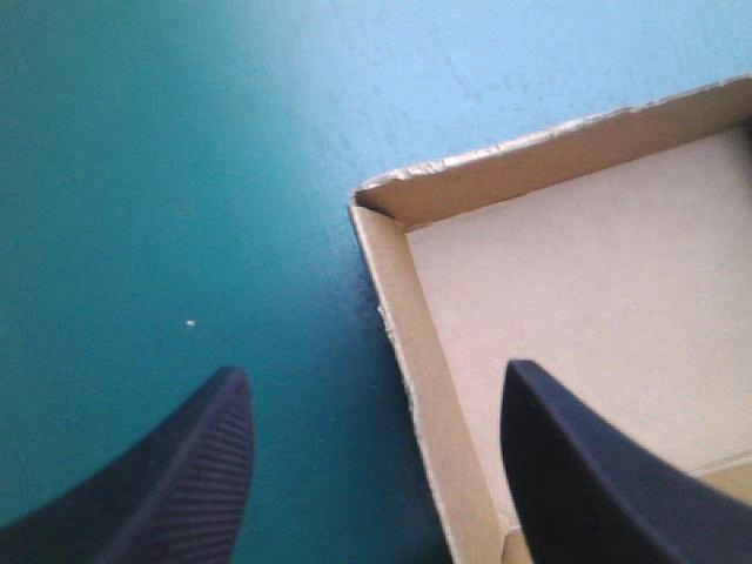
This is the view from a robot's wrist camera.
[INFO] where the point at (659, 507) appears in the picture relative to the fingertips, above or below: Below.
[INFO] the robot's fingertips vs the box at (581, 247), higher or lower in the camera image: Lower.
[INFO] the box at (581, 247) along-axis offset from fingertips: 8 in.
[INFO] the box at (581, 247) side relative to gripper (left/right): Right.
